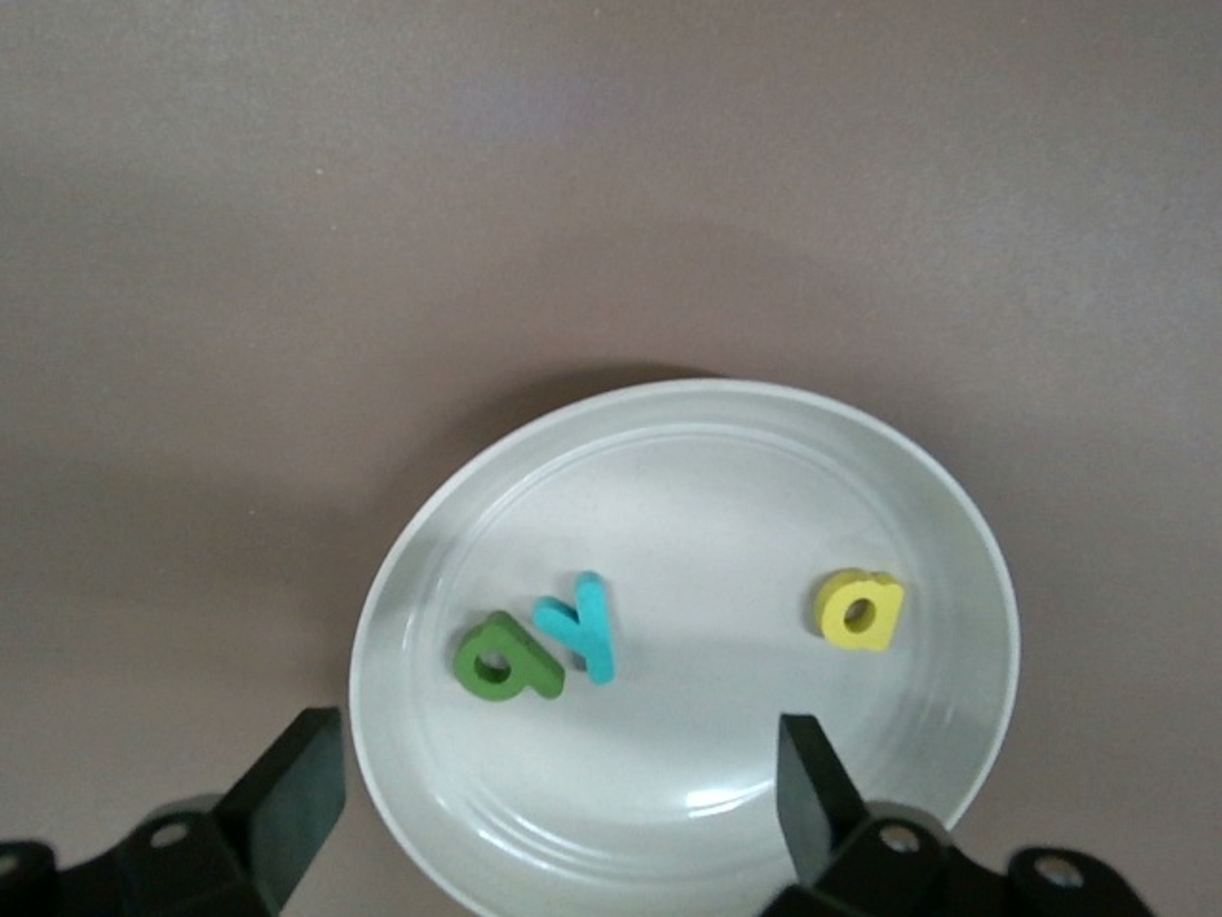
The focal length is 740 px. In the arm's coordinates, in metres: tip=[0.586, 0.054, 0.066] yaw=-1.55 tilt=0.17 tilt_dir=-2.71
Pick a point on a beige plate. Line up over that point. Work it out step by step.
Beige plate: at (953, 554)
Where the gripper would land: (563, 604)
Gap right in the picture ~ 0.116 m
Gap up in the picture ~ 0.016 m
Picture right, in the arm's axes = (cos(yaw), sin(yaw)) = (cos(-1.55), sin(-1.55)) = (0.021, -1.000)
Picture up, in the arm's axes = (-sin(yaw), cos(yaw)) = (1.000, 0.021)
Move = gap right * picture right + gap up * picture up = 0.116 * (0.021, -1.000) + 0.016 * (1.000, 0.021) = (0.018, -0.116) m
Goal = tip + move = (0.586, 0.054) + (0.018, -0.116) = (0.604, -0.062) m
Distance to move = sqrt(0.018**2 + (-0.116)**2) = 0.117 m
Lined up before the move (within 0.02 m)? 0.117 >= 0.02, so no
